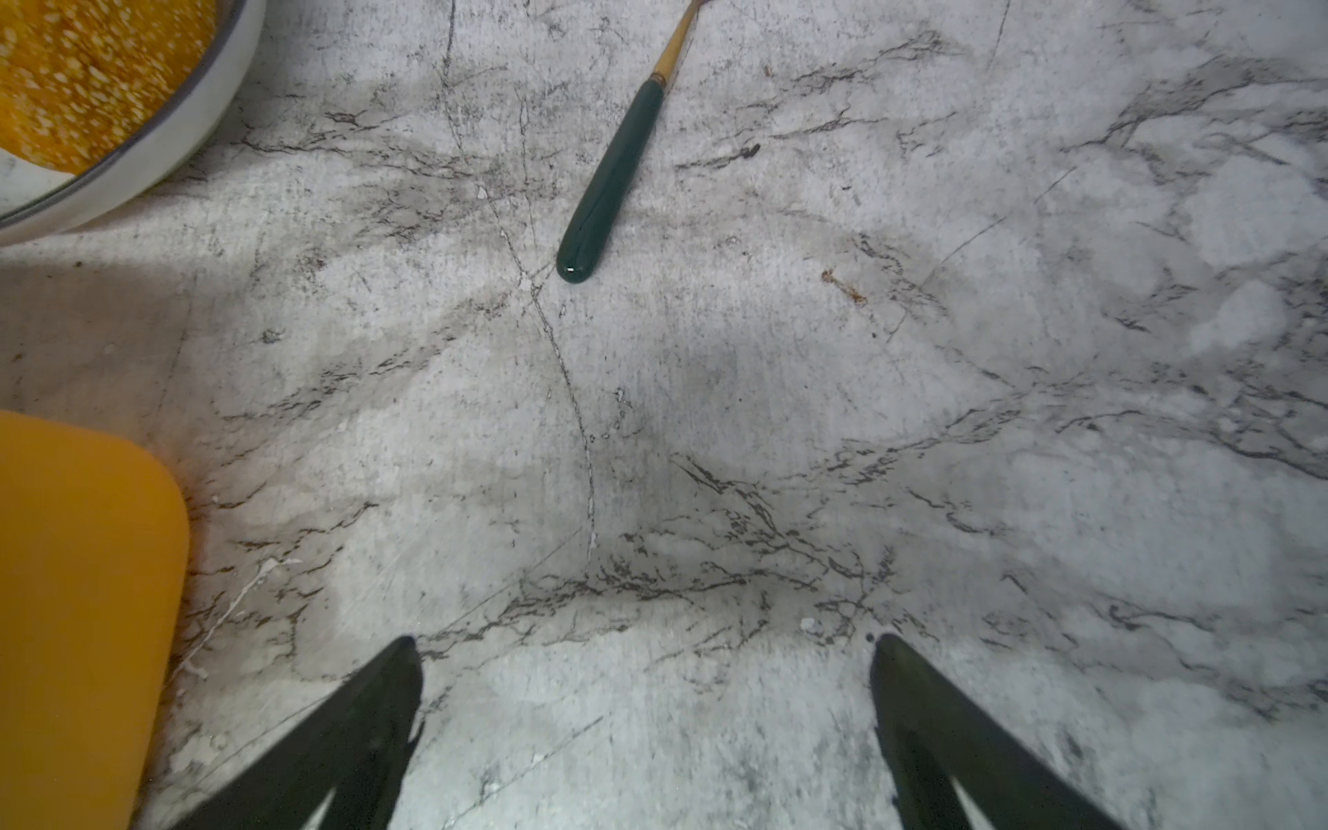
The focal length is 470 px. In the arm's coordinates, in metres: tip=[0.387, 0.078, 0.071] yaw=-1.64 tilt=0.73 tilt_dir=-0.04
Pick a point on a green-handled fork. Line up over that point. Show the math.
Green-handled fork: at (611, 180)
Where the gripper would land: (655, 621)
Gap right in the picture: about -0.016 m
Gap up in the picture: about 0.146 m
Picture right, in the arm's axes = (cos(yaw), sin(yaw)) = (cos(-1.64), sin(-1.64)) = (-0.069, -0.998)
Picture up, in the arm's axes = (-sin(yaw), cos(yaw)) = (0.998, -0.069)
Move = gap right * picture right + gap up * picture up = -0.016 * (-0.069, -0.998) + 0.146 * (0.998, -0.069) = (0.147, 0.006) m
New position = tip + move = (0.387, 0.078) + (0.147, 0.006) = (0.534, 0.084) m
Distance to move = sqrt(0.147^2 + 0.006^2) = 0.147 m
Lined up to begin with (within 0.02 m)? 0.147 >= 0.02, so no
